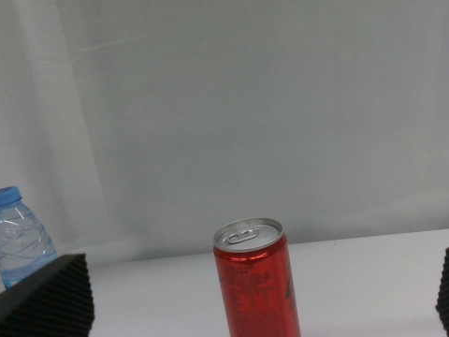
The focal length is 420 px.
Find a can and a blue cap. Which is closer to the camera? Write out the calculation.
Can: pixel (250, 240), depth ≈ 30.5 cm
Blue cap: pixel (5, 196), depth ≈ 49.8 cm
Compare the depths: 30.5 < 49.8
Closer: can
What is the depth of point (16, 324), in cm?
8.6
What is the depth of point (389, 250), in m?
0.546
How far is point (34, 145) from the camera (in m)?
0.592
